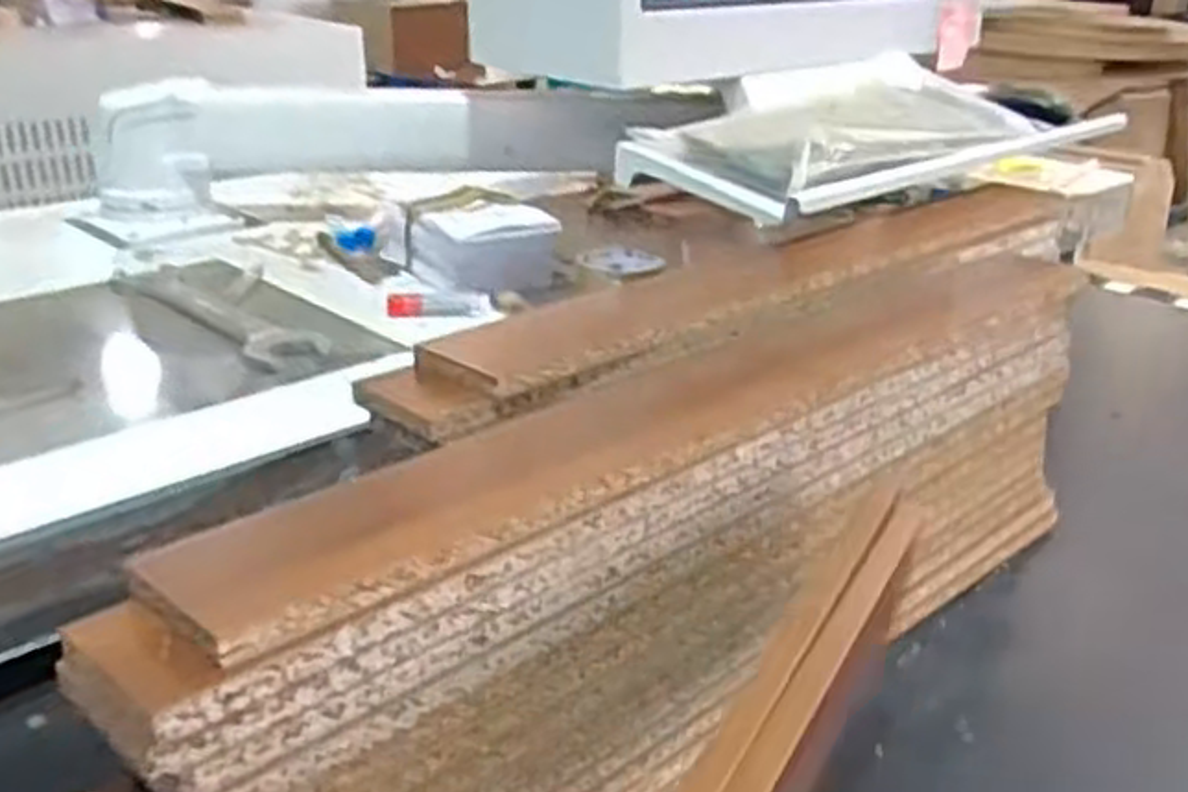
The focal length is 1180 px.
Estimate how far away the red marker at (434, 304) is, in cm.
107.6
